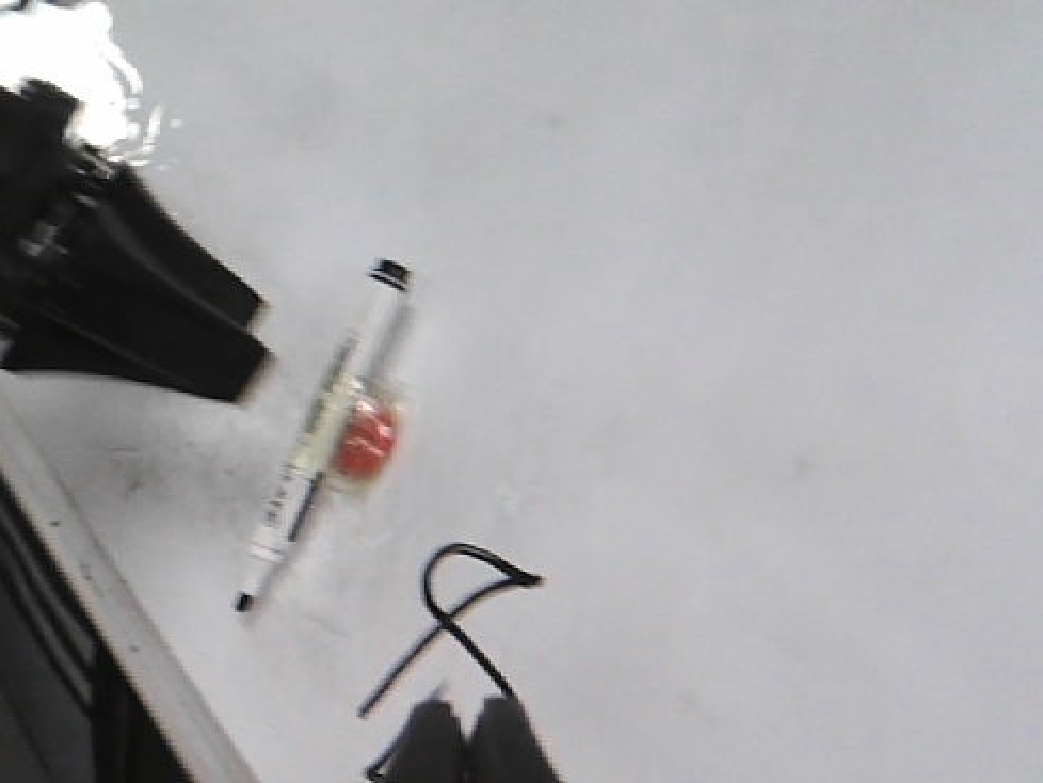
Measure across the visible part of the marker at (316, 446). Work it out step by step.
Physical size ≈ 13.6 cm
Edge pixels: (244, 611), (397, 265)
Size in the image = √((397 - 244)² + (611 - 265)²) = 378 px
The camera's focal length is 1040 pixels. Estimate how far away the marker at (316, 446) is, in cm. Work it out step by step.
Distance from the camera = focal length × physical size / size in the image = 1040 × 13.6 / 378 = 37.4 cm
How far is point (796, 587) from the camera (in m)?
0.303
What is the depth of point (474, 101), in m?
0.401
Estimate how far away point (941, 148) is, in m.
0.313
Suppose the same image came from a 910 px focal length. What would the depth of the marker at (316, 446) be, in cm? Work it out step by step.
Distance from the camera = focal length × physical size / size in the image = 910 × 13.6 / 378 = 32.7 cm
